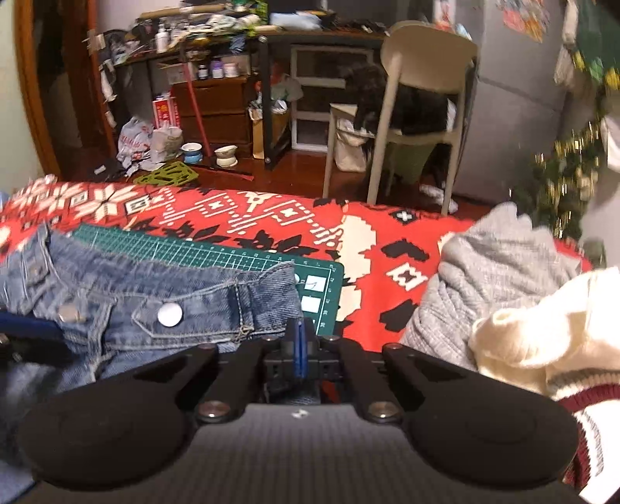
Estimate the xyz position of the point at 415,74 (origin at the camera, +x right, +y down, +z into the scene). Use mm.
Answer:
(305, -474, 601)

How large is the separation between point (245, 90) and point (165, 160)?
675mm

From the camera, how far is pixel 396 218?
0.271 metres

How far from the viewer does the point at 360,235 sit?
0.816 feet

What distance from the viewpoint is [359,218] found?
0.269 meters

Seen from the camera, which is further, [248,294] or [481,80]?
[481,80]

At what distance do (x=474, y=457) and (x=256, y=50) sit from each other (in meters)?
1.663

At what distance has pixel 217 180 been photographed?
1399mm

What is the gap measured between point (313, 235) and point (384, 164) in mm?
1081

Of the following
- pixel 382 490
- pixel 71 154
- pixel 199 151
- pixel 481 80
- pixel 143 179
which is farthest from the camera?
pixel 71 154

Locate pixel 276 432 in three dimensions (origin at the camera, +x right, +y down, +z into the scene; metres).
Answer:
(-0.004, 0.035, 0.049)

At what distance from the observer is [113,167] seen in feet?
5.080

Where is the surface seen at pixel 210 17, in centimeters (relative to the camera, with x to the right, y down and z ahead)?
(-51.6, -139.2, 119.3)

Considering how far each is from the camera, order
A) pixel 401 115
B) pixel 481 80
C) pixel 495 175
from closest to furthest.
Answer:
pixel 401 115
pixel 481 80
pixel 495 175

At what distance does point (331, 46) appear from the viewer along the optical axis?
1.238 m

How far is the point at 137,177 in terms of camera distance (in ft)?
4.808

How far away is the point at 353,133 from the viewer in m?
1.343

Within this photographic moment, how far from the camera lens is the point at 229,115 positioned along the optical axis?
55.87 inches

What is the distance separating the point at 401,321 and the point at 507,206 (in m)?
0.202

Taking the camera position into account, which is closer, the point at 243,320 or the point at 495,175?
the point at 243,320

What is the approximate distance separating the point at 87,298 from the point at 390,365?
8.22 inches

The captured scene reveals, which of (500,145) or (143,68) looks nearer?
(500,145)

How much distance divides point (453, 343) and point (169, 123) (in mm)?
1941
